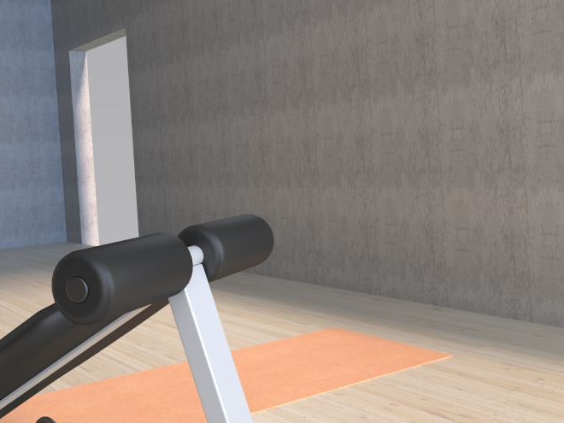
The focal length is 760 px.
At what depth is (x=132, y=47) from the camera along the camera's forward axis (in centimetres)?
665

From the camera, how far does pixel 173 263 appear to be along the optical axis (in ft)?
2.98

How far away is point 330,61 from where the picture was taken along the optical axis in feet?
14.8

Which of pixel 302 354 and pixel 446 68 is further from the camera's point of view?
pixel 446 68

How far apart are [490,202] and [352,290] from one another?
1.17 meters

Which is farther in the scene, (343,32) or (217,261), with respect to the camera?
(343,32)

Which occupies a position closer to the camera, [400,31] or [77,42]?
[400,31]

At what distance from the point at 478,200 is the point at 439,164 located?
0.30m

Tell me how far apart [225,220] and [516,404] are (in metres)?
1.70

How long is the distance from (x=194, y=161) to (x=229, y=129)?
0.59 metres

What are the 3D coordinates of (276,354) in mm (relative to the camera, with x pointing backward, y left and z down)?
(-3199, 24, 597)

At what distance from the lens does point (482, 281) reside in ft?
12.3

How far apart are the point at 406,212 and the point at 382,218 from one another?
192 mm

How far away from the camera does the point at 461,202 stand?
3.80m

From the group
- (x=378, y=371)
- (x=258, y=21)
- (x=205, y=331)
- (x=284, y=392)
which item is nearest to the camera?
(x=205, y=331)

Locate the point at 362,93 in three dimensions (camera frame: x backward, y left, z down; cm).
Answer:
(-431, -46, -67)

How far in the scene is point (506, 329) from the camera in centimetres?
343

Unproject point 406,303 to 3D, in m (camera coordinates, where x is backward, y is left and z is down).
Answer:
(-4.10, -0.66, 0.49)

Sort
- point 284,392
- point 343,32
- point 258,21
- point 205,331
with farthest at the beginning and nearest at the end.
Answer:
point 258,21
point 343,32
point 284,392
point 205,331

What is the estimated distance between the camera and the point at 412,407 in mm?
2481

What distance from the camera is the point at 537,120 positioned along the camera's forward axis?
340 centimetres

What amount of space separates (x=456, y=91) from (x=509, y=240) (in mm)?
777

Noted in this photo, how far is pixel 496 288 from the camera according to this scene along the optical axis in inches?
145
